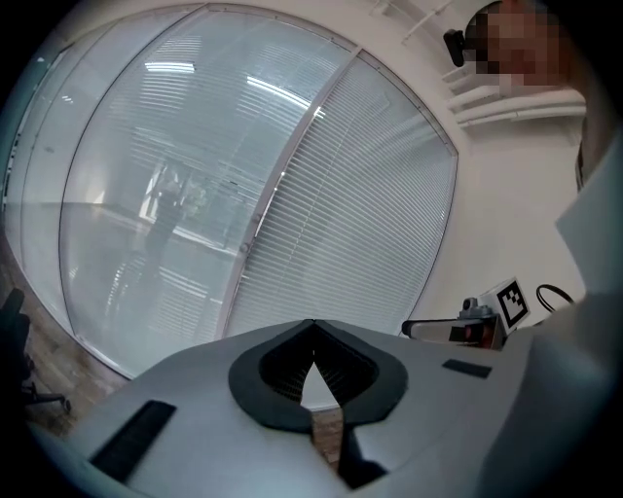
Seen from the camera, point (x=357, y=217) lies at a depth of 0.626 meters.
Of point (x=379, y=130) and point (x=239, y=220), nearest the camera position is point (x=239, y=220).
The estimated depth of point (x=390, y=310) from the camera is 0.816 meters.
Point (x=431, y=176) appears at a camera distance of 0.741 meters.
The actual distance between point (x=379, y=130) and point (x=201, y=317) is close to 1.164 meters.
